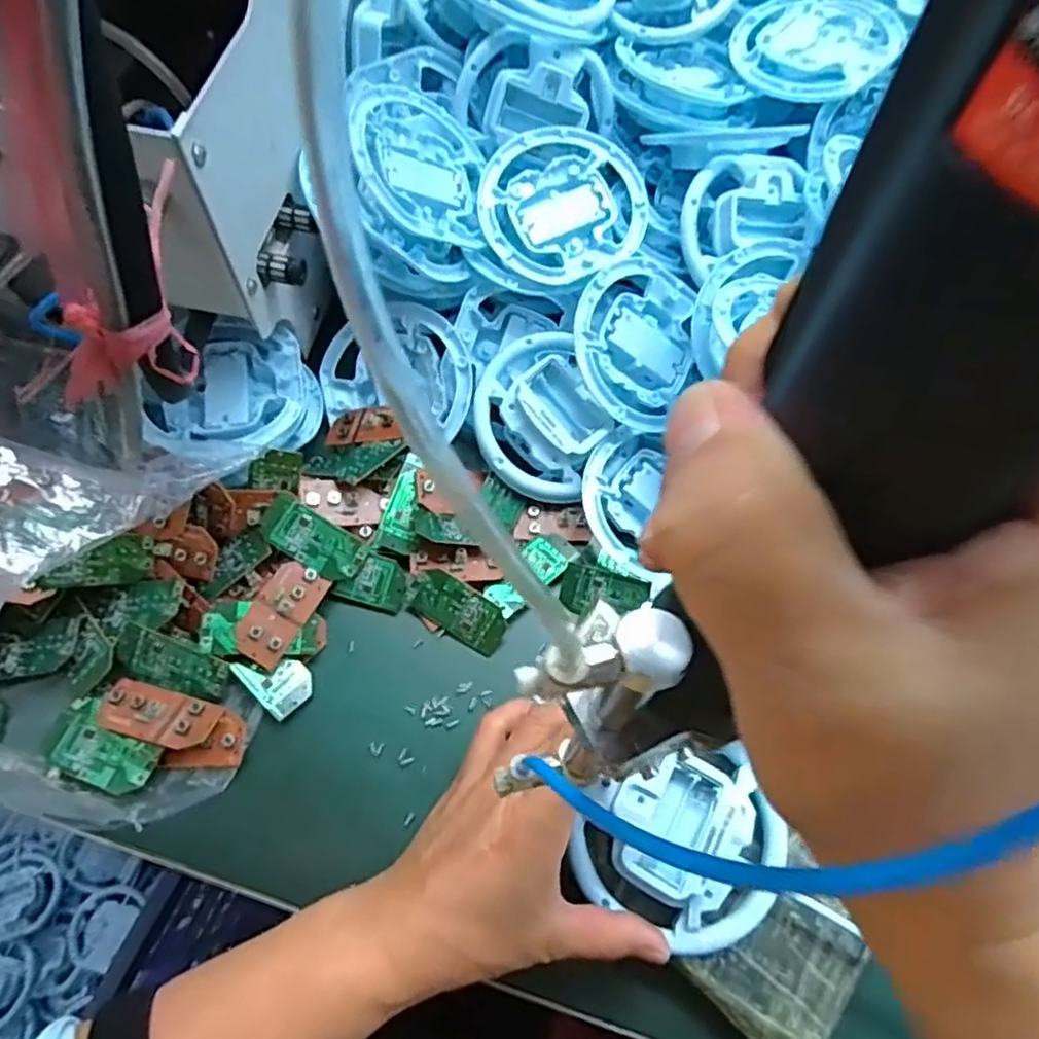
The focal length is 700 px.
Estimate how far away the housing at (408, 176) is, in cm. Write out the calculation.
Endpoints: (418, 92), (418, 237)
Real size ≈ 8.9 cm
Size in pixels = 237 − 92 = 145 px
Depth = focal length × real size ÷ size in pixels = 700 × 8.9 ÷ 145 = 43.0 cm
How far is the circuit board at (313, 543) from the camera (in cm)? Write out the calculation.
Endpoints: (265, 511), (357, 571)
Real size ≈ 6.4 cm
Size in pixels = √((357 − 265)² + (571 − 511)²) = 110 px
Depth = focal length × real size ÷ size in pixels = 700 × 6.4 ÷ 110 = 40.7 cm
